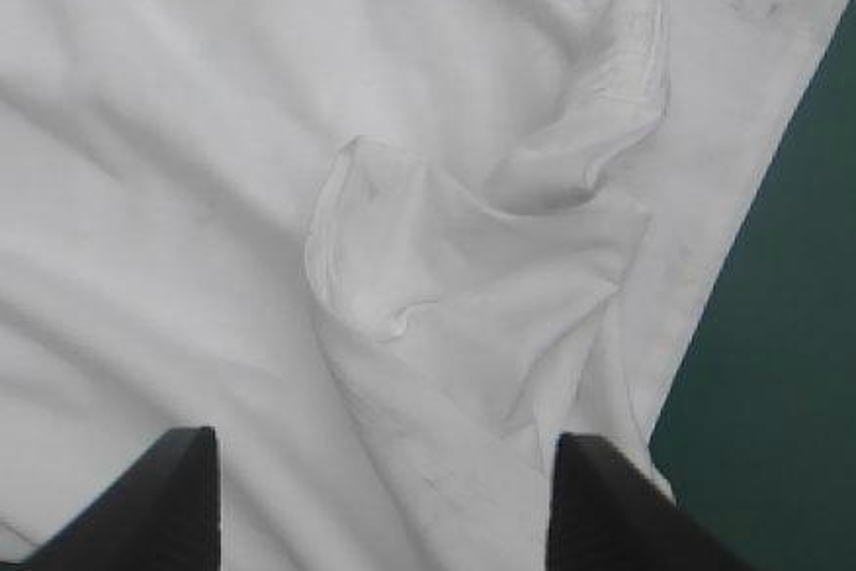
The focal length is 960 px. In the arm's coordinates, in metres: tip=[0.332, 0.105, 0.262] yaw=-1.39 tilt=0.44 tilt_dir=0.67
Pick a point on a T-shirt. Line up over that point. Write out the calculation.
T-shirt: pixel (42, 116)
Going straight down, the gripper lands at: (494, 371)
Gap right in the image: about -0.152 m
Gap up in the image: about 0.078 m
Image right, in the arm's axes = (cos(yaw), sin(yaw)) = (cos(-1.39), sin(-1.39)) = (0.180, -0.984)
Image up, in the arm's axes = (-sin(yaw), cos(yaw)) = (0.984, 0.180)
Move = gap right * image right + gap up * image up = -0.152 * (0.180, -0.984) + 0.078 * (0.984, 0.180) = (0.049, 0.164) m
Target = tip + move = (0.332, 0.105) + (0.049, 0.164) = (0.381, 0.269) m
Length of the move = sqrt(0.049^2 + 0.164^2) = 0.171 m
Lined up already (within 0.02 m)? 0.171 >= 0.02, so no
